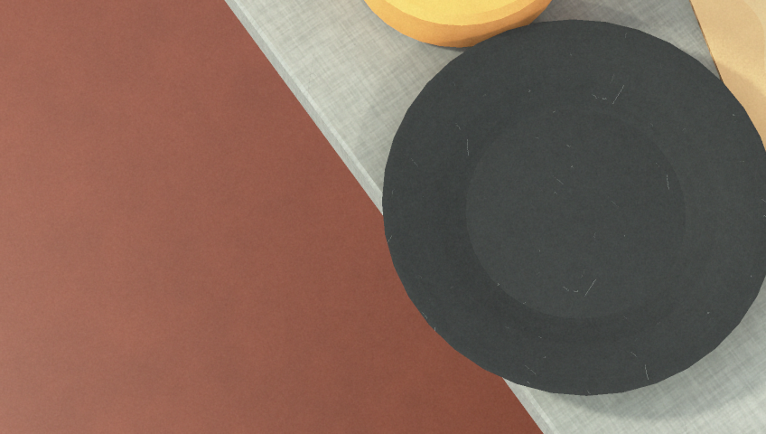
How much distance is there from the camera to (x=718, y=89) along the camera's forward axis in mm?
822

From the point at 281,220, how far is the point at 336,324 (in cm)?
12.1

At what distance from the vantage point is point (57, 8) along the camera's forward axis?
5.774ft

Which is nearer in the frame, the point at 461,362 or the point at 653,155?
the point at 653,155

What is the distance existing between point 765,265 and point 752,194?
36 millimetres

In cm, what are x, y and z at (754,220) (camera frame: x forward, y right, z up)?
(80.5, 17.7, -0.2)

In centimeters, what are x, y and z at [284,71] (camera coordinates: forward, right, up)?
(85.6, -5.0, 7.4)

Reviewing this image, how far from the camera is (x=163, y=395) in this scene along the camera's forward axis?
1.637 m

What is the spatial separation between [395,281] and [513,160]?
846mm

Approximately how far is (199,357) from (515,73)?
2.872 feet

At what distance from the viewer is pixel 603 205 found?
0.822 metres

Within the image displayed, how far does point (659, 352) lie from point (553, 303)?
0.184 feet

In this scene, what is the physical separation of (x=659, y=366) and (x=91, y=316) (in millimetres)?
972

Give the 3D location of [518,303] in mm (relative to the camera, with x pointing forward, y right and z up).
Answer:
(807, 65, -41)

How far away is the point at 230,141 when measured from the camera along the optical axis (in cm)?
171.4

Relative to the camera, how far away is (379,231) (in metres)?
1.685

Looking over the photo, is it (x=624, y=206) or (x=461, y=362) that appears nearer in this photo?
(x=624, y=206)

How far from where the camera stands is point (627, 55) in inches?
32.76

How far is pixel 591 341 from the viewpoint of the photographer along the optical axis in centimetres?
79.6

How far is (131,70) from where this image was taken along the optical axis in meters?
1.739

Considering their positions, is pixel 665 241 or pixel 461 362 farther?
pixel 461 362
